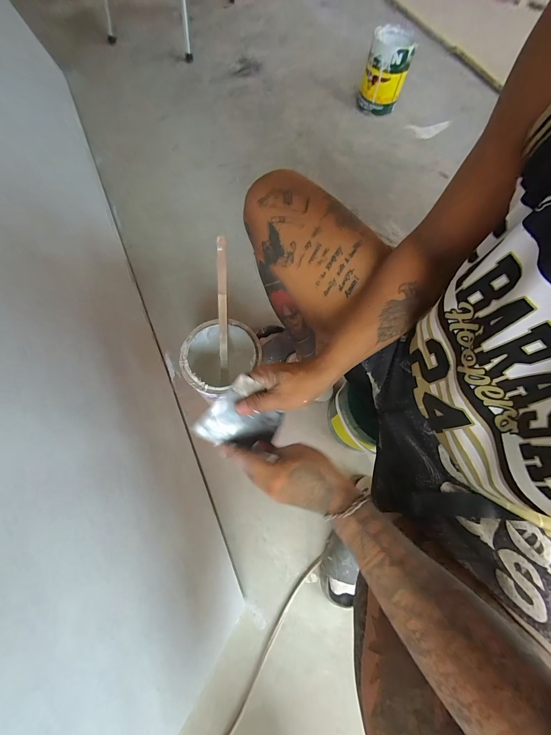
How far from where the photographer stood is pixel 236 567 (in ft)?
2.00

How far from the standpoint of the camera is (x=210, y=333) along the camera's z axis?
2.099ft

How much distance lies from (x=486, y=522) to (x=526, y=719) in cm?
15.8

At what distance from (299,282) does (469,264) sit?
0.768 ft

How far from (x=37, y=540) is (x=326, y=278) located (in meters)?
0.47

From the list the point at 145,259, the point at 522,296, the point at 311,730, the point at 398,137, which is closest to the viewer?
the point at 522,296

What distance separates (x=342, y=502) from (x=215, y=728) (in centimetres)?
61.5

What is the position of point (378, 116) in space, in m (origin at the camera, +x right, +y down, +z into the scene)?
(0.468, -1.142, 1.273)

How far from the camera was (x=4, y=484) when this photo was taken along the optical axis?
28.5cm

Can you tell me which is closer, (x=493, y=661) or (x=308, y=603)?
(x=493, y=661)

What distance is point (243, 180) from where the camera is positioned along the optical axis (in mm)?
1129

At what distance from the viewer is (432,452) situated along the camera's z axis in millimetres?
359

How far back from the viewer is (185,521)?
537 millimetres

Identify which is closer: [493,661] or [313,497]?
[493,661]

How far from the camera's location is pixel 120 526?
0.38 m

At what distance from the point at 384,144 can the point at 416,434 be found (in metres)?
1.39

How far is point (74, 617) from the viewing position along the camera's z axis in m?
0.28

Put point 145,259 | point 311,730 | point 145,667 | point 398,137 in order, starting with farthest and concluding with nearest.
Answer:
point 398,137 > point 145,259 > point 311,730 > point 145,667

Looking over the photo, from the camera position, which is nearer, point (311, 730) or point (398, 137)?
point (311, 730)

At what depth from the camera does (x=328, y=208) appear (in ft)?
1.36

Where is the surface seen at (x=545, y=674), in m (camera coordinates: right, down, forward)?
(0.191, 0.217, 0.198)

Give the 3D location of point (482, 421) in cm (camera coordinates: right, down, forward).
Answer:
(19.5, 5.1, 26.4)

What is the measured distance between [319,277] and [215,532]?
55.6cm
